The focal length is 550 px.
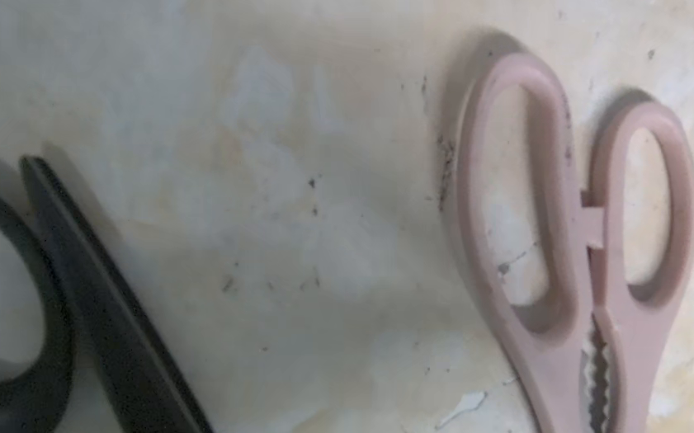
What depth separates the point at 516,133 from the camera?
13.8 centimetres

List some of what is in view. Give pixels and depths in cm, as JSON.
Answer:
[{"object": "pink scissors", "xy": [583, 331], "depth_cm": 13.2}]

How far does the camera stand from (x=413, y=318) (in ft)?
0.426

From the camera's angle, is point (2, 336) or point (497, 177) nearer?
point (2, 336)

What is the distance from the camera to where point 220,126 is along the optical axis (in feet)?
0.404

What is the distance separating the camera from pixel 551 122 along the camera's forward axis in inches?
5.34

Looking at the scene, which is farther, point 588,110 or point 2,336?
point 588,110

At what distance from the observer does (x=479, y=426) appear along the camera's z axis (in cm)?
13.2

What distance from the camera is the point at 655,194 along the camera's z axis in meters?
0.147

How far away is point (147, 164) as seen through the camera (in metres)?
0.120

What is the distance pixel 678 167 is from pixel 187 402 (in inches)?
5.36

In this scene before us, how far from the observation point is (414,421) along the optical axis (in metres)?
0.129

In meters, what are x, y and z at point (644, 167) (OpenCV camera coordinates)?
(0.085, -0.013, 0.146)

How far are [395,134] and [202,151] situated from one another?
41 millimetres

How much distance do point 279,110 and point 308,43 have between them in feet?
0.051

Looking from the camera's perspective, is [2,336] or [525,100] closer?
[2,336]

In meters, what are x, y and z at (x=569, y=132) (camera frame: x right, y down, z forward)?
(0.057, -0.020, 0.136)
